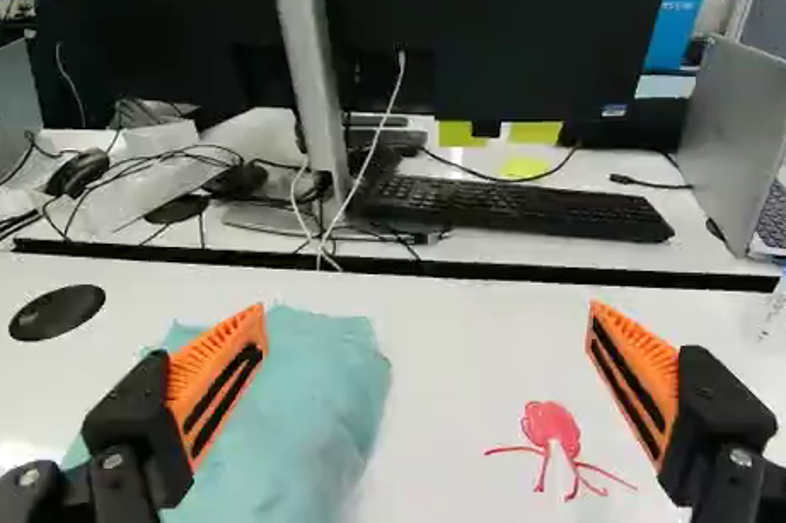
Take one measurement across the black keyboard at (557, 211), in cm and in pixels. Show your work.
Real size ≈ 41.4 cm
Opposite edges: (364, 195), (663, 220)
Size in pixels = √((663 - 364)² + (220 - 195)²) = 300 px
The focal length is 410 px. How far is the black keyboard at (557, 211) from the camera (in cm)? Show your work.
Distance = focal length × real size / size in pixels = 410 × 41.4 / 300 = 56.6 cm
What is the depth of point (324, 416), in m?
0.317
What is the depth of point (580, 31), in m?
0.496
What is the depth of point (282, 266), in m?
0.535
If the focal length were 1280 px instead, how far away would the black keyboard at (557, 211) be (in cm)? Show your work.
Distance = focal length × real size / size in pixels = 1280 × 41.4 / 300 = 176.6 cm
